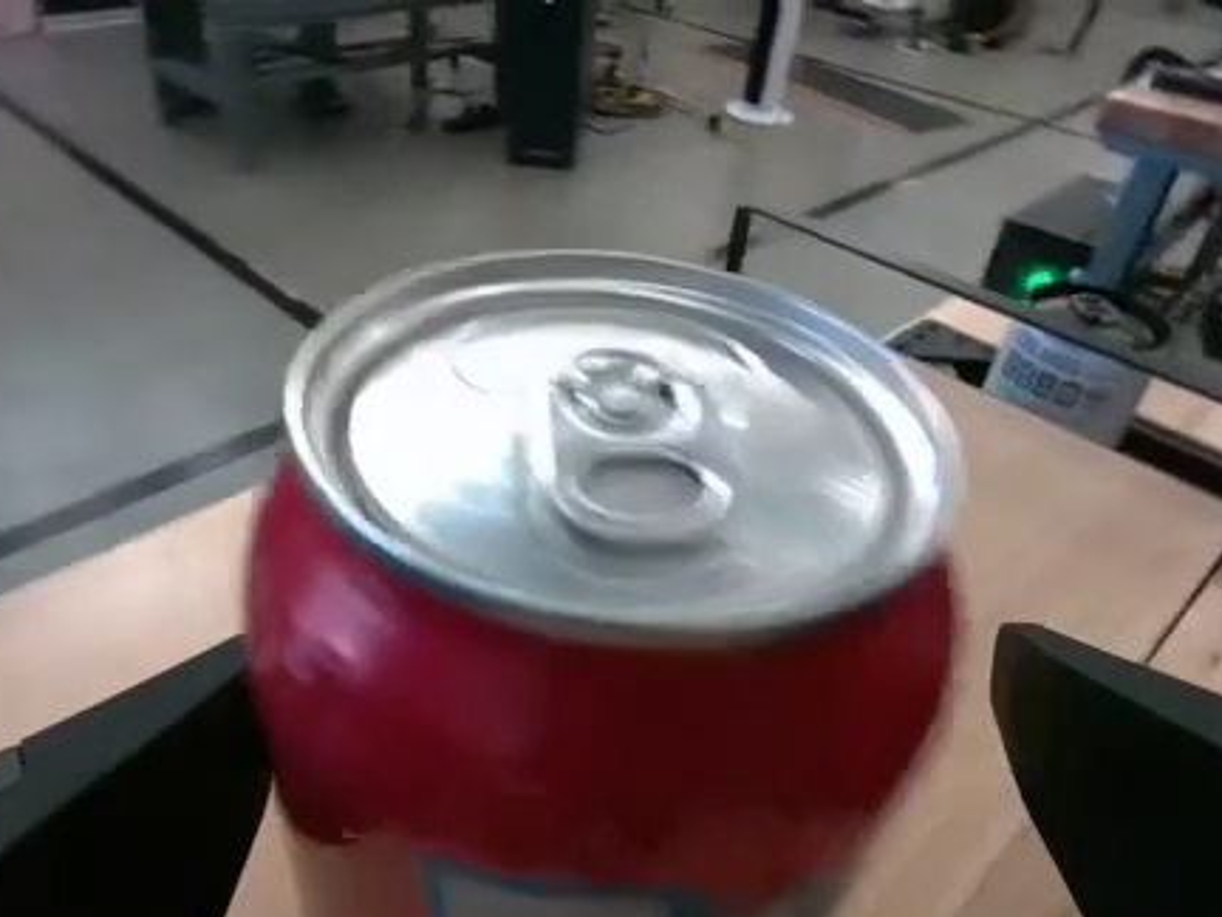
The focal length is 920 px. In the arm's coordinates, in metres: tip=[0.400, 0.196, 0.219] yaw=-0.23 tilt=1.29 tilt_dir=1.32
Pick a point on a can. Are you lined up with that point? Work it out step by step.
Can: pixel (615, 567)
Where the gripper would land if lowered vertically: (636, 676)
Error right in the picture ≈ -0.008 m
Error up in the picture ≈ -0.026 m (measured parallel to the ground, though from here the point appears above the landing spot)
Picture right, in the arm's axes = (cos(yaw), sin(yaw)) = (cos(-0.23), sin(-0.23)) = (0.974, -0.228)
Picture up, in the arm's axes = (-sin(yaw), cos(yaw)) = (0.228, 0.974)
Move = error right × picture right + error up × picture up = -0.008 × (0.974, -0.228) + (-0.026) × (0.228, 0.974) = (-0.014, -0.024) m
Target = tip + move = (0.400, 0.196) + (-0.014, -0.024) = (0.386, 0.172) m
Distance to move = √((-0.014)² + (-0.024)²) = 0.028 m
Lined up (within 0.02 m)? 0.028 ≥ 0.02, so no
